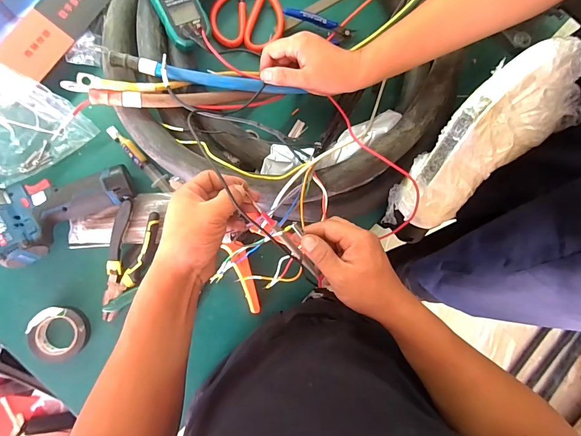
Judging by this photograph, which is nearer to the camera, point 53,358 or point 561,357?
point 53,358

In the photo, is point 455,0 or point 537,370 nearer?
point 455,0

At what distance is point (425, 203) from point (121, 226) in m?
0.422

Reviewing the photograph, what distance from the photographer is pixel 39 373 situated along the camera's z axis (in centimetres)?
48.7

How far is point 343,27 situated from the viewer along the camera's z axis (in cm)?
58.3

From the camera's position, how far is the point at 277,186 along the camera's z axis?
0.454 metres

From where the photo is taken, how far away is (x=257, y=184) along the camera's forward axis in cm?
45.3

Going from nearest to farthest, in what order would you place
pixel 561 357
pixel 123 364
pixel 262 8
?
pixel 123 364 → pixel 262 8 → pixel 561 357

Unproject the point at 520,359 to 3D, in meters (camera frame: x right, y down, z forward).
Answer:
(1.018, 0.628, 1.546)

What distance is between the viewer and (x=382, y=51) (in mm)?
454

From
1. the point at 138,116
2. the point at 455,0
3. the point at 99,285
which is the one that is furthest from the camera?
the point at 99,285

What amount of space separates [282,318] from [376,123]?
1.043ft

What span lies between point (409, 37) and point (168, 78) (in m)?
0.315

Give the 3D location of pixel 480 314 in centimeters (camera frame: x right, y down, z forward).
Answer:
(39.6, 20.0, 72.9)

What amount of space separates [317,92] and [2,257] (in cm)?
45.3

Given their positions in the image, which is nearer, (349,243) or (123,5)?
(349,243)

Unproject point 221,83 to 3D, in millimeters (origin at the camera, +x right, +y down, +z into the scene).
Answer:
(-95, -185, 484)

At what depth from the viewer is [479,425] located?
12.84 inches

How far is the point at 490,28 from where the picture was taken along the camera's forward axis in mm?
417

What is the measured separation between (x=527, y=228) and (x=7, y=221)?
0.689m

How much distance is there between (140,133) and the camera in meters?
0.466

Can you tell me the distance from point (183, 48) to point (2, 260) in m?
0.357

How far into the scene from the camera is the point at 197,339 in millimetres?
520
